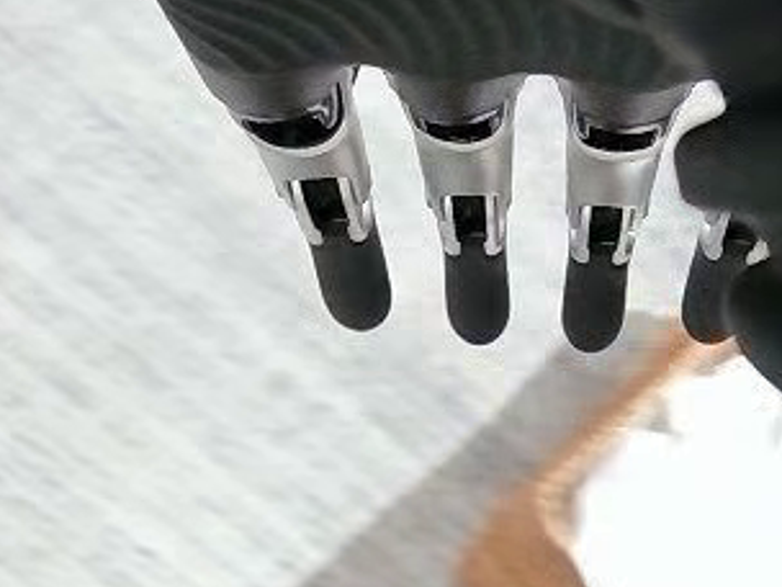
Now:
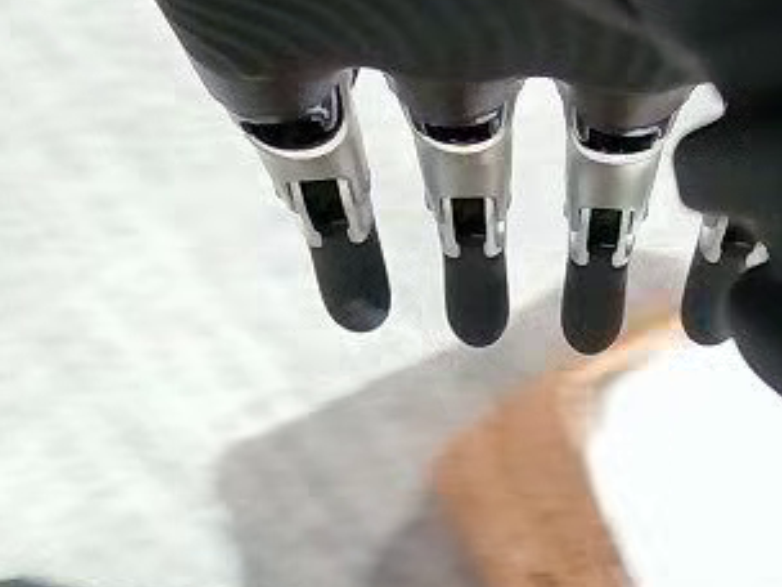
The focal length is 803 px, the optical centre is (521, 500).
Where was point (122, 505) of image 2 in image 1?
out of view
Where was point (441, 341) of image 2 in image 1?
[430, 460]
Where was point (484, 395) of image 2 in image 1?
[492, 494]
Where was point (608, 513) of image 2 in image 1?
out of view
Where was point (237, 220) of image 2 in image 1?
[226, 405]
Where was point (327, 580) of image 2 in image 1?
out of view
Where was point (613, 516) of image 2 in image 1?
out of view
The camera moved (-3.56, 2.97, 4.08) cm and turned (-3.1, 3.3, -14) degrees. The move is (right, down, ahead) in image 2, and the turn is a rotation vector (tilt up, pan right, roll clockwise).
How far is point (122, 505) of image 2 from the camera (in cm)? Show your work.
Same point in image 1: out of view, so can't triangulate
Depth by eye ≈ 49.8 cm
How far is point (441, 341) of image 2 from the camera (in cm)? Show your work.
Same point in image 1: (430, 460)
Lens distortion: small
Without the rotation = (430, 460) rotated by (3.1, -3.3, 14) degrees = (401, 389)
Shift in y = 389 - 341 = 48 px
Pixels from centre = 389 - 500 = -111 px
Depth = (focal length * move down - pixels from centre * move ahead) / shift = (803 * 2.97 - (-111) * 4.08) / 48 = (2384.91 - (-452.88)) / 48 = 2837.79 / 48 = 59.1 cm
